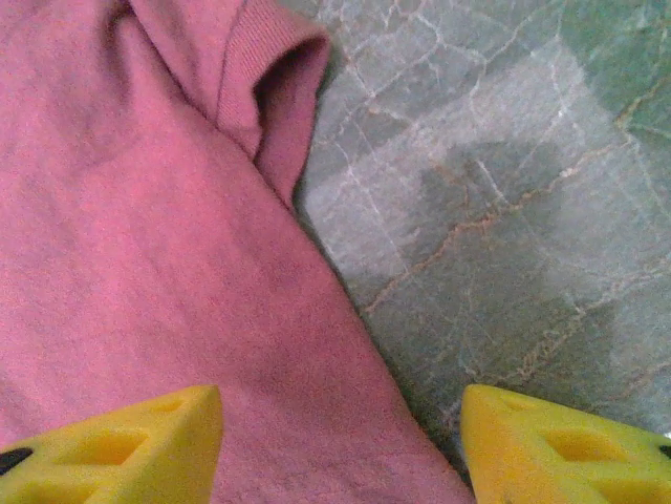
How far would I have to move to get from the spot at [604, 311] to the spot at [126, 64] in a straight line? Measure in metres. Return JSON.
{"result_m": 0.130}
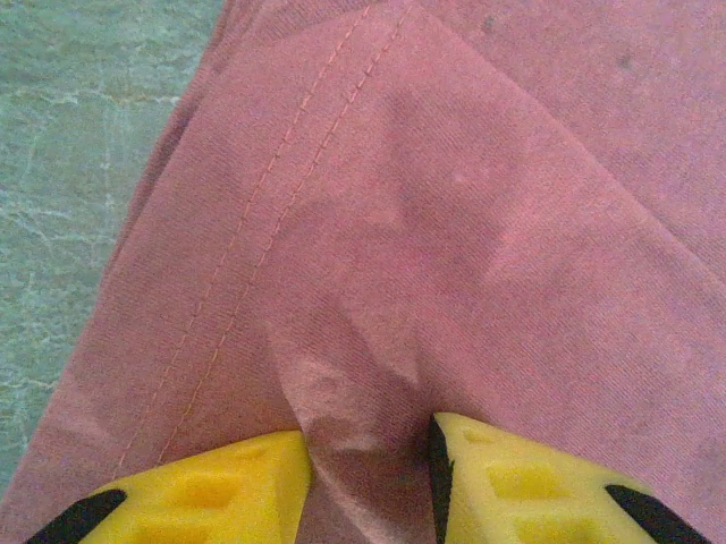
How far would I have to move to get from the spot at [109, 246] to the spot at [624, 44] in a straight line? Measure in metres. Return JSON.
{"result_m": 0.109}
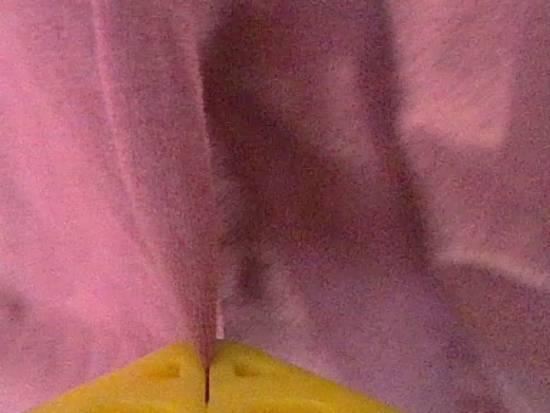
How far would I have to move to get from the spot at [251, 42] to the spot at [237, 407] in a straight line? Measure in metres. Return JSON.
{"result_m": 0.060}
